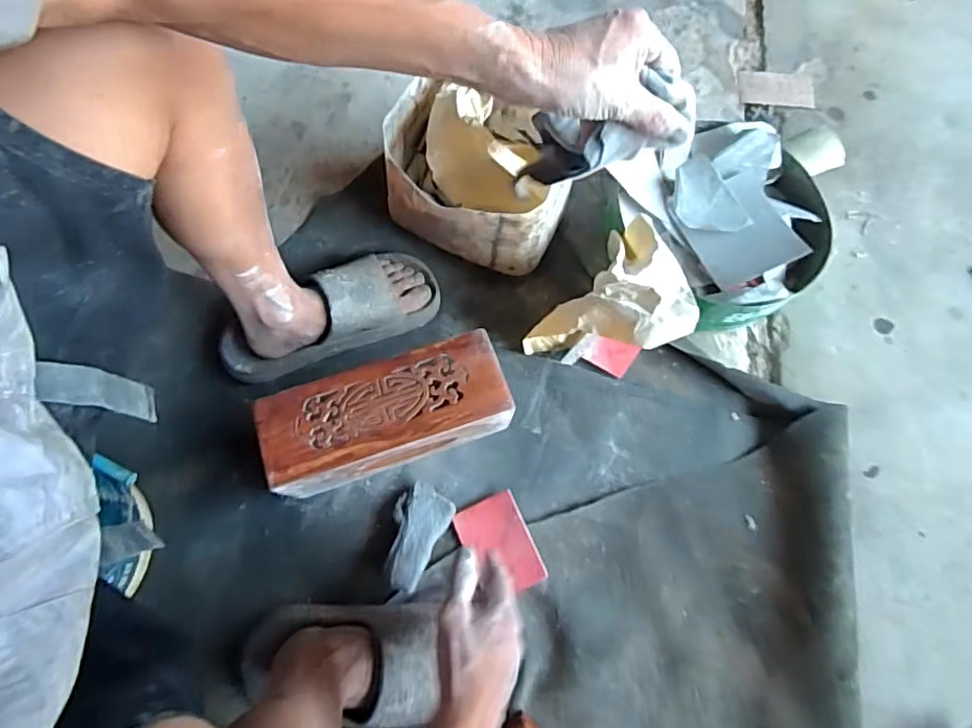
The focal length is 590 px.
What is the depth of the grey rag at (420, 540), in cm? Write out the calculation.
Edge pixels: (445, 497), (390, 595)
Real span ≈ 12.5 cm
Span in pixels = √((445 - 390)² + (595 - 497)²) = 112 px
Depth = focal length × real span / span in pixels = 590 × 12.5 / 112 = 65.8 cm
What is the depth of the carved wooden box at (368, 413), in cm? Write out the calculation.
Edge pixels: (260, 458), (504, 376)
Real span ≈ 29.1 cm
Span in pixels = √((504 - 260)² + (458 - 376)²) = 257 px
Depth = focal length × real span / span in pixels = 590 × 29.1 / 257 = 66.8 cm
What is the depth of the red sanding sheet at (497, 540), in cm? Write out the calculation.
Edge pixels: (477, 502), (521, 592)
Real span ≈ 11.2 cm
Span in pixels = √((521 - 477)² + (592 - 502)²) = 100 px
Depth = focal length × real span / span in pixels = 590 × 11.2 / 100 = 66.1 cm
